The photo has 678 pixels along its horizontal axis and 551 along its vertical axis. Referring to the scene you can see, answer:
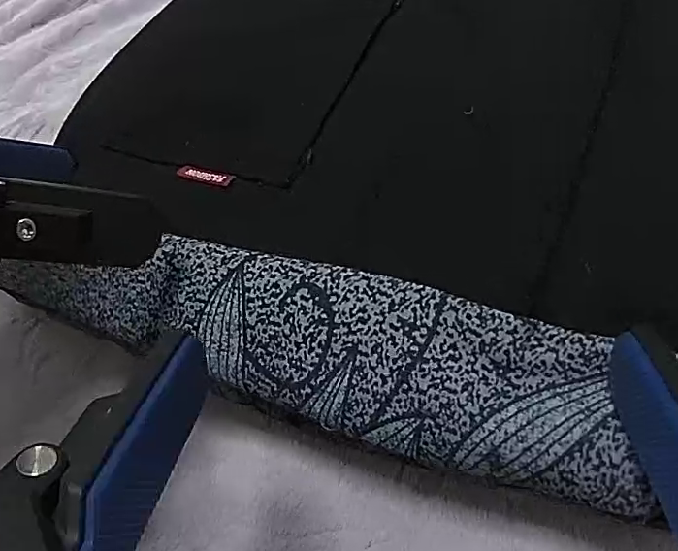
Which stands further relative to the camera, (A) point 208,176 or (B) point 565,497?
(A) point 208,176

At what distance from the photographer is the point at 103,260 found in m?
0.130

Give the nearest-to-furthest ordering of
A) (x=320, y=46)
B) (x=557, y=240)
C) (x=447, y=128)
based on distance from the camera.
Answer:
1. (x=557, y=240)
2. (x=447, y=128)
3. (x=320, y=46)

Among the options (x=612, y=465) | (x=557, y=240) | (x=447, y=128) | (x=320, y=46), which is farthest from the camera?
(x=320, y=46)

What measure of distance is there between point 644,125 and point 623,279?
4.1cm

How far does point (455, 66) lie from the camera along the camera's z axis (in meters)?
0.154

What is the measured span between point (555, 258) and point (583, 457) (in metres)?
0.041

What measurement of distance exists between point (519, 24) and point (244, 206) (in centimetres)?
9.2

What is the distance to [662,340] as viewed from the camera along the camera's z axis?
9.2cm

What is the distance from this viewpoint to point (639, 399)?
89mm

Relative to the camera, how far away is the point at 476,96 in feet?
0.479

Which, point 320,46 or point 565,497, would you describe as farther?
point 320,46

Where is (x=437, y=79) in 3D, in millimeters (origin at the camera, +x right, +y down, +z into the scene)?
(26, -53, 153)

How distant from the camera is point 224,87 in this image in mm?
187

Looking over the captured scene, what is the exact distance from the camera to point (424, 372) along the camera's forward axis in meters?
0.119

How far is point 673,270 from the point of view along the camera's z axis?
0.105 m

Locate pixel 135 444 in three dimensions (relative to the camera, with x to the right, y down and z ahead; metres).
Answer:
(-0.031, 0.026, 0.084)

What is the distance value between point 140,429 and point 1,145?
15.6 centimetres

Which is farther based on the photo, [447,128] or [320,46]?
[320,46]

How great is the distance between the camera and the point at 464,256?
0.126 m

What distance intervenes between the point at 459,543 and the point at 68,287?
13.0cm

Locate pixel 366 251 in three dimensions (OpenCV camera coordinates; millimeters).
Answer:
(6, -5, 135)

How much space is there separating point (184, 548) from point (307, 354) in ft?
0.255
